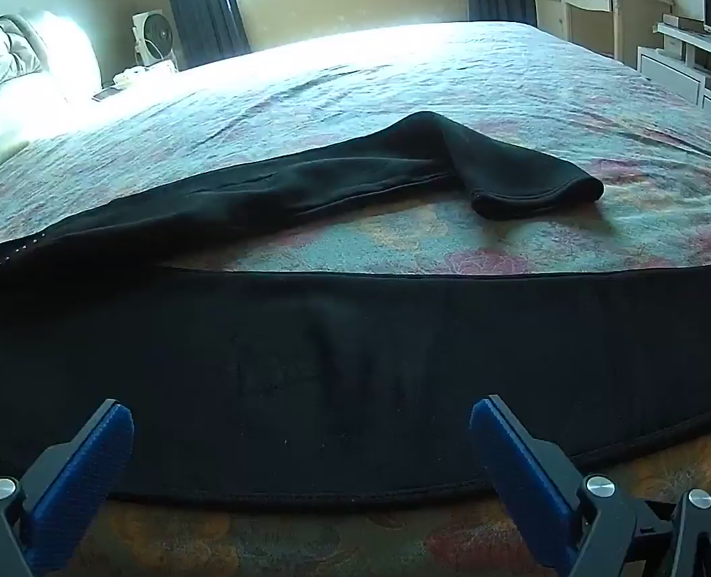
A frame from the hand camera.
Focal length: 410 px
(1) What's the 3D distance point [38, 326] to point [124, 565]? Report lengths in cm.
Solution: roughly 26.1cm
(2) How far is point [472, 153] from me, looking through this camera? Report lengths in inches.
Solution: I'd estimate 15.7in.
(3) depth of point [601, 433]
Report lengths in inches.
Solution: 7.0in from the camera.
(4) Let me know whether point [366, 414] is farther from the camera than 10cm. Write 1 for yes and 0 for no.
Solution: 1
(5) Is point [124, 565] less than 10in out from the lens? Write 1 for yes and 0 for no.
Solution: 1
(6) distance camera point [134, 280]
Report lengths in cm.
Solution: Estimated at 34.2cm.
